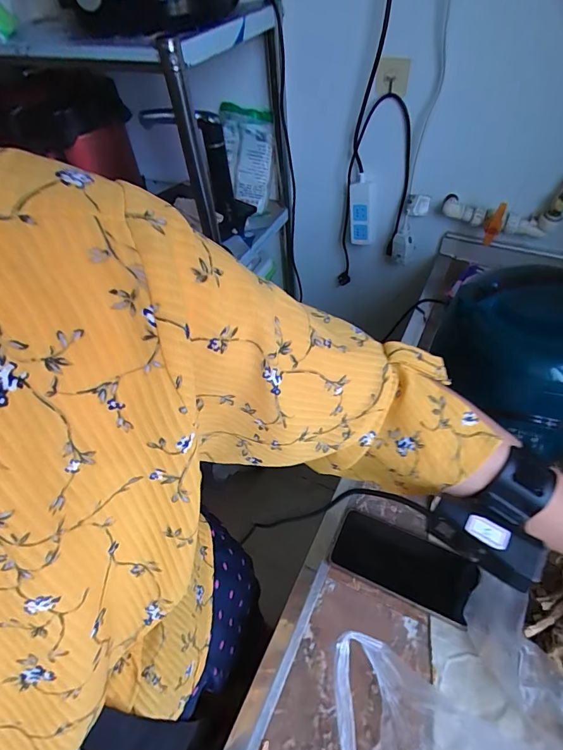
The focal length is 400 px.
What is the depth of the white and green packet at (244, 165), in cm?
92.7
